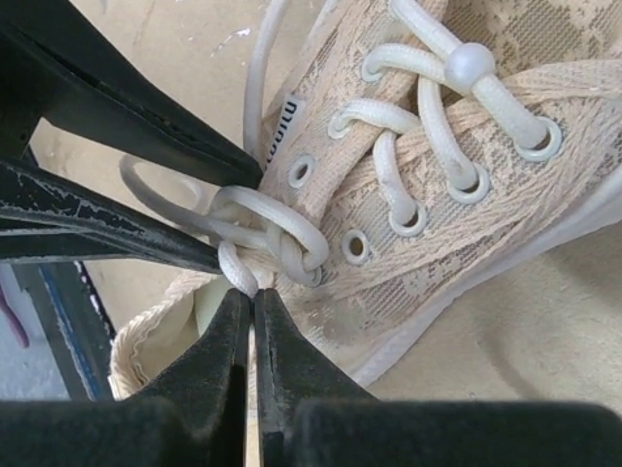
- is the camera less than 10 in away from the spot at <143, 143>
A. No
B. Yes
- B
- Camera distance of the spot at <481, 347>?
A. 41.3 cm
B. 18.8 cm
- B
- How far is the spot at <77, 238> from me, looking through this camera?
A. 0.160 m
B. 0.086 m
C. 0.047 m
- A
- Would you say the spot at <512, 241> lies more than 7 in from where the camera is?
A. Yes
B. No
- B
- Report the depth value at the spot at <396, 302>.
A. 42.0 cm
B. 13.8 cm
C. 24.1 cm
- B
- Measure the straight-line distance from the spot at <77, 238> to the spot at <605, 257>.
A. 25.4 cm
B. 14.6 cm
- B
